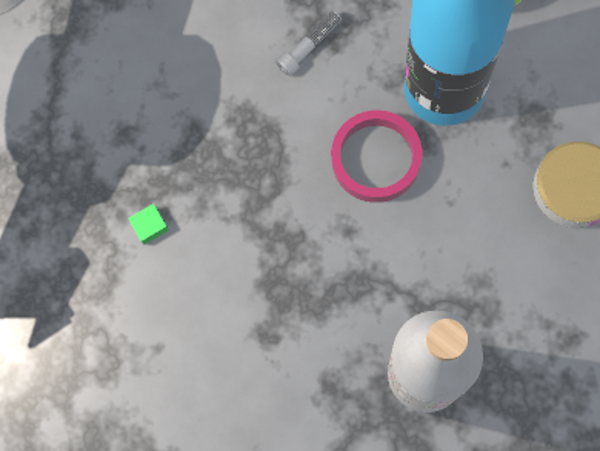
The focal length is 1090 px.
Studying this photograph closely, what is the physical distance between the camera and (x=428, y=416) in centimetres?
110.5

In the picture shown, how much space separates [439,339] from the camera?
821 mm

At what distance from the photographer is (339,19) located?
1.186 m

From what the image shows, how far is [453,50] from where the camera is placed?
0.962 metres

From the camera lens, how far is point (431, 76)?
104.1cm

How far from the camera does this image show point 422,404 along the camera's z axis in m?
0.996

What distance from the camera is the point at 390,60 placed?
46.85 inches

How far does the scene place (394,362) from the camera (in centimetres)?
93.1

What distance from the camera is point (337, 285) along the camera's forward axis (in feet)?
3.736
